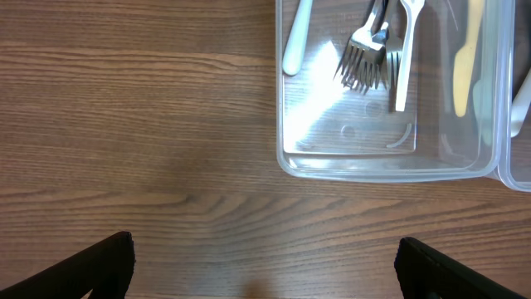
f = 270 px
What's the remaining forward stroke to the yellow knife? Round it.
Around 25 centimeters to go.
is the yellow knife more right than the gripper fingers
yep
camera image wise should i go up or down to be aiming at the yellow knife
It's up.
